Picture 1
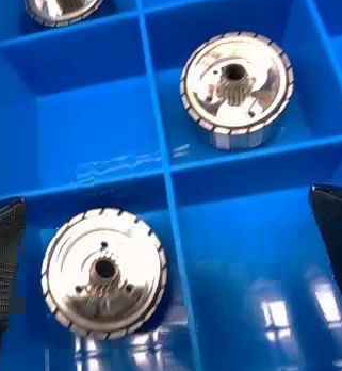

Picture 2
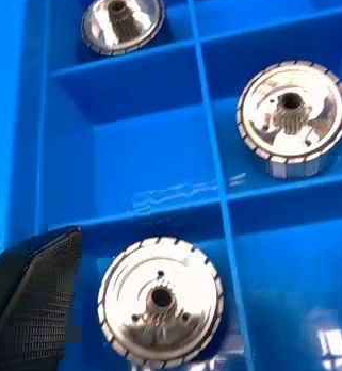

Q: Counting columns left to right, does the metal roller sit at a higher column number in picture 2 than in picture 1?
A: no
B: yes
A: B
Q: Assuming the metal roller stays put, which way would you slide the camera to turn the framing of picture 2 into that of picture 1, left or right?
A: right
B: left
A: A
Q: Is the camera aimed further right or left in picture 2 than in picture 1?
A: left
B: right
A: A
